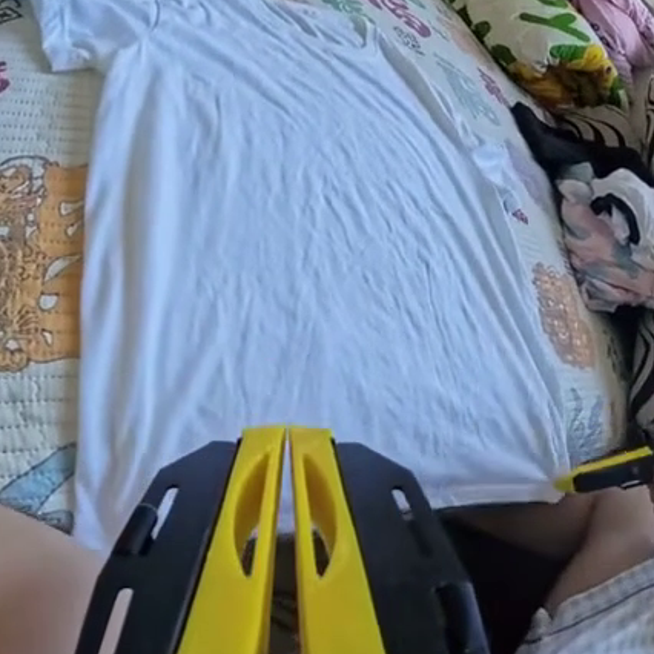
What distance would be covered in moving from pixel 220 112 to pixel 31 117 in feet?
0.552

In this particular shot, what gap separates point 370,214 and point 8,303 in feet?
1.099

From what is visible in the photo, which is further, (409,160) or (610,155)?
(610,155)

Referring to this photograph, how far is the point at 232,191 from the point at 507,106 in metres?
0.863

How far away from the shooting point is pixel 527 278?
58.7cm

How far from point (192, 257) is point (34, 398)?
5.89 inches

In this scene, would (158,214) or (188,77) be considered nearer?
(158,214)

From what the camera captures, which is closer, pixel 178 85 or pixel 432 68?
pixel 178 85

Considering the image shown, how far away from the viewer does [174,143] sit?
1.109 feet

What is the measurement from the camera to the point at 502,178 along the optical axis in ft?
2.248

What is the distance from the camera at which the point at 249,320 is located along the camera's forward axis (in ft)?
1.044

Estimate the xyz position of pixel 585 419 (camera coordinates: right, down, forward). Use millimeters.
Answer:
(393, 122, 576)

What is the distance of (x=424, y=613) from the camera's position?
0.062 m

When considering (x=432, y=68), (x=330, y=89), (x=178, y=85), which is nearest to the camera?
(x=178, y=85)

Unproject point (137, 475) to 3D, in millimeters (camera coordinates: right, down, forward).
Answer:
(-114, 85, 229)

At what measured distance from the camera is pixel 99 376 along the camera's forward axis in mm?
238

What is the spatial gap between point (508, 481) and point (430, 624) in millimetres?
442

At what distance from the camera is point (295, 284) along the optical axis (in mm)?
355

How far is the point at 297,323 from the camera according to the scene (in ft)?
1.117

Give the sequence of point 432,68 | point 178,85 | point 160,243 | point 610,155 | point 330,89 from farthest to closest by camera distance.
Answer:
point 610,155, point 432,68, point 330,89, point 178,85, point 160,243

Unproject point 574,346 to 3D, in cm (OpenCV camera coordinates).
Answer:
(40.1, 1.6, 63.9)

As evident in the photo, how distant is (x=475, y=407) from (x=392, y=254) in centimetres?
17.8

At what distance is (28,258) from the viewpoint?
24.4cm
